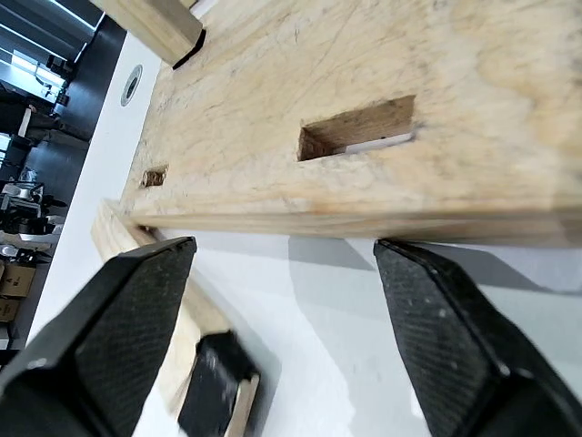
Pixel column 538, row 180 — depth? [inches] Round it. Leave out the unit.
2
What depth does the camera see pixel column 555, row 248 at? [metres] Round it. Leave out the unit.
0.07
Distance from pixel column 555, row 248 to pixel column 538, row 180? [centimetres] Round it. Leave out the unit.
3
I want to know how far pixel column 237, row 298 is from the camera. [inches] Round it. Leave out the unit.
5
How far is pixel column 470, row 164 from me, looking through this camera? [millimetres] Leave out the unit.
61
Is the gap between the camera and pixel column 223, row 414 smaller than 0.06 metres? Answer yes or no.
No
